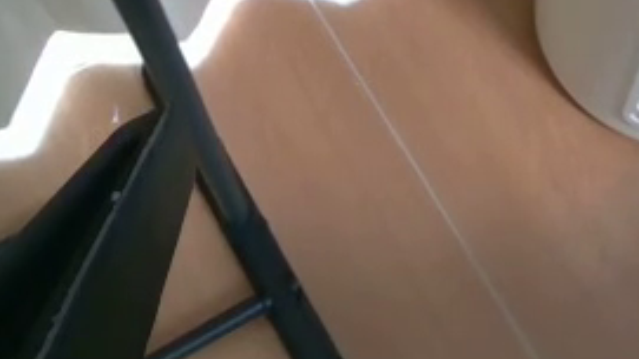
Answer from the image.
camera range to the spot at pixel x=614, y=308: 71.1 centimetres
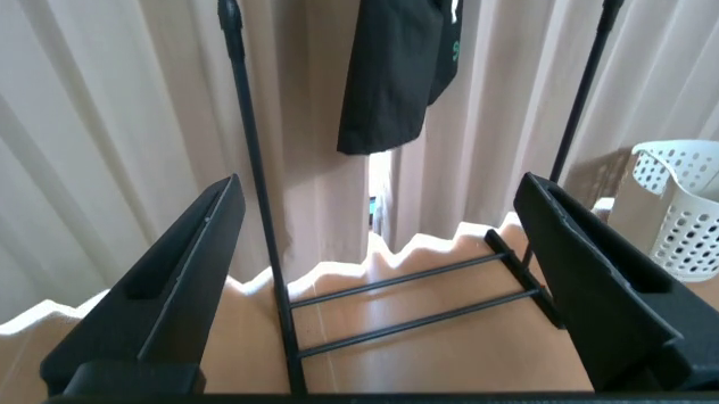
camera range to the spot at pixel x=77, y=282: 105.3 centimetres
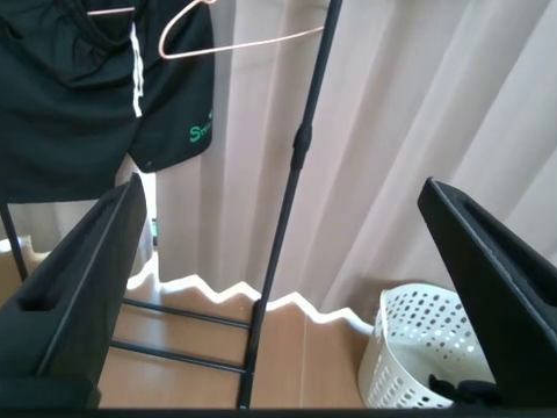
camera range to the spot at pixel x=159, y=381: 111.3 centimetres
